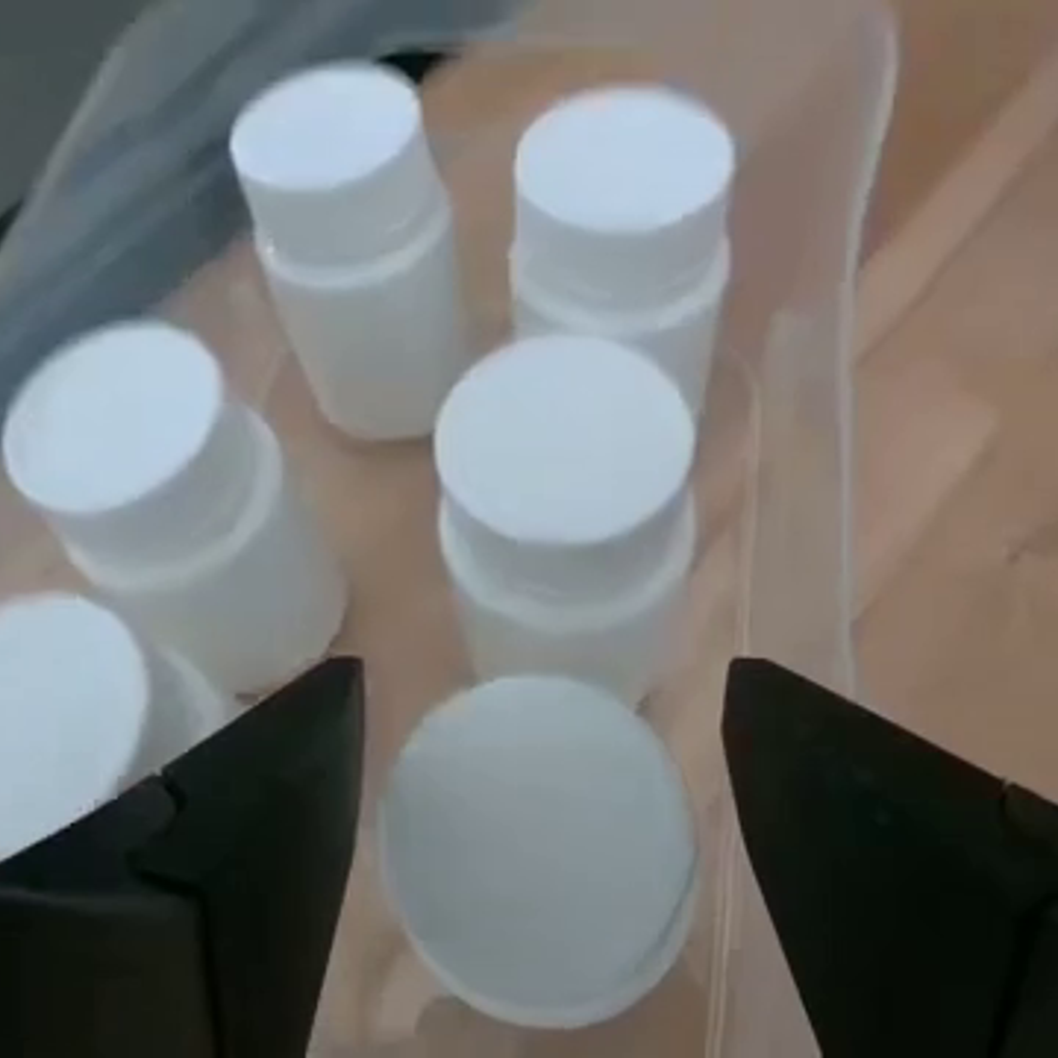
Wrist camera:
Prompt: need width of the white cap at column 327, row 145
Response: 0.033 m

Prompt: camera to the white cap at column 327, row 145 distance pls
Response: 0.163 m

